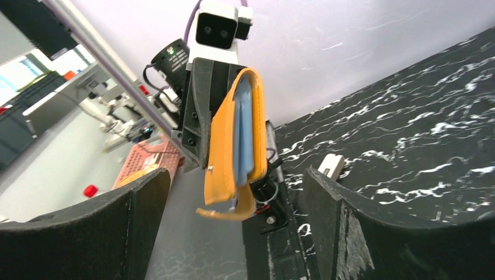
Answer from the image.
1. how far from the wallet located at (237, 163) are the gripper tips right now
Roughly is fine.
~6 mm.
